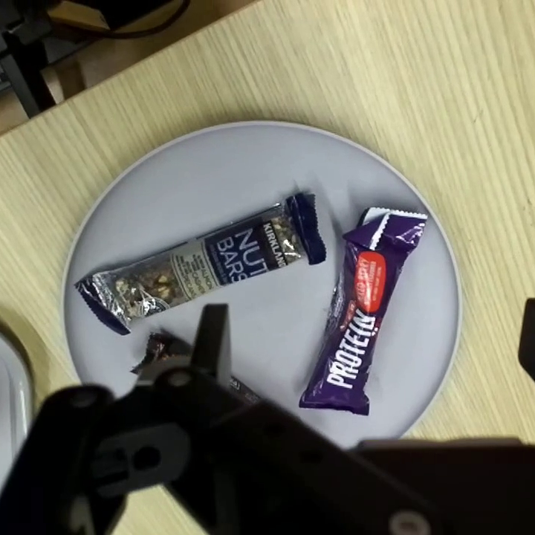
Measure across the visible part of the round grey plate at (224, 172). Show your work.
True size ≈ 25.5 cm
Opposite edges: (79, 231), (460, 317)
Size in pixels = √((460 − 79)² + (317 − 231)²) = 391 px
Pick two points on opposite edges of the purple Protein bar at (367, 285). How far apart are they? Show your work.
True size ≈ 14.1 cm
Opposite edges: (330, 408), (390, 210)
Size in pixels = √((390 − 330)² + (408 − 210)²) = 207 px
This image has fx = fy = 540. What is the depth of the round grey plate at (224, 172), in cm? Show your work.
Depth = focal length × true size / size in pixels = 540 × 25.5 / 391 = 35.2 cm
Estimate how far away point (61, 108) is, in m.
0.33
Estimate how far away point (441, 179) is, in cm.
35.1
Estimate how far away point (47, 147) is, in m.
0.34
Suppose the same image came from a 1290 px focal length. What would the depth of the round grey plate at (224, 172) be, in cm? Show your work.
Depth = focal length × true size / size in pixels = 1290 × 25.5 / 391 = 84.1 cm
